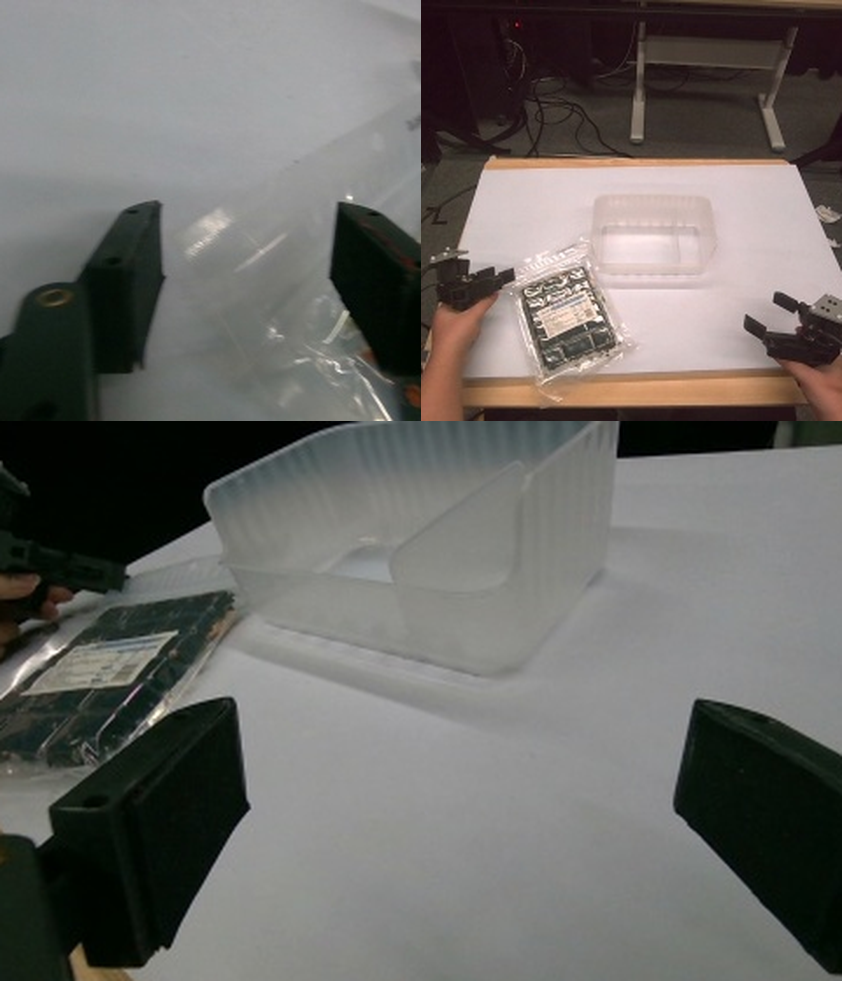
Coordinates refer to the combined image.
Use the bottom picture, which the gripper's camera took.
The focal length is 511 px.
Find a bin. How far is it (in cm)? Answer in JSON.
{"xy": [434, 551], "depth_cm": 26.6}
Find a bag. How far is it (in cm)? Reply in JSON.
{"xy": [95, 672], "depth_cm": 33.2}
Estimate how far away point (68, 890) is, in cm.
6.1
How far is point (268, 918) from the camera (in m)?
0.181
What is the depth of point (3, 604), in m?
0.408
